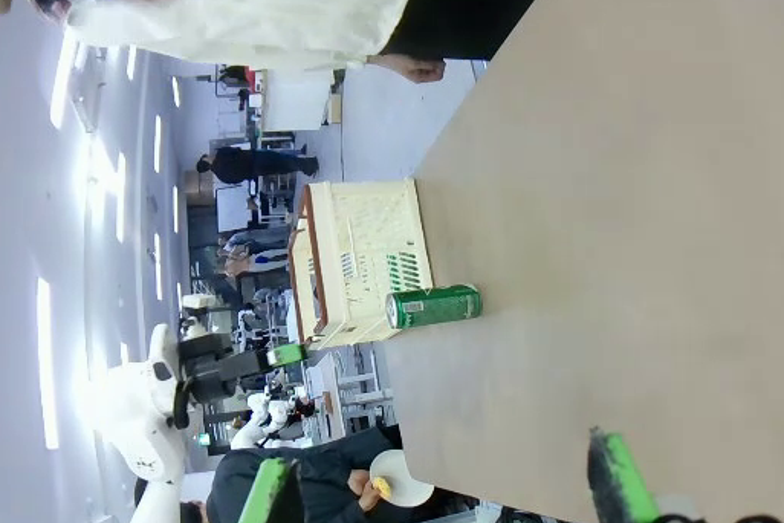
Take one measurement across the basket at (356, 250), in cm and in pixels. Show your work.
Real size ≈ 25.5 cm
Edges: (348, 183), (369, 339)
Apparent size = √((369 − 348)² + (339 − 183)²) = 157 px
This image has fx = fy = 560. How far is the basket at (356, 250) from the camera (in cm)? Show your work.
Distance from the camera = focal length × real size ÷ apparent size = 560 × 25.5 ÷ 157 = 91.0 cm
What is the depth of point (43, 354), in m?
2.36
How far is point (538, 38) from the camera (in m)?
0.53
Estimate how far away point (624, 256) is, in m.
0.45
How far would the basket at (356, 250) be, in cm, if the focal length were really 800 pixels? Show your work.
Distance from the camera = focal length × real size ÷ apparent size = 800 × 25.5 ÷ 157 = 129.9 cm
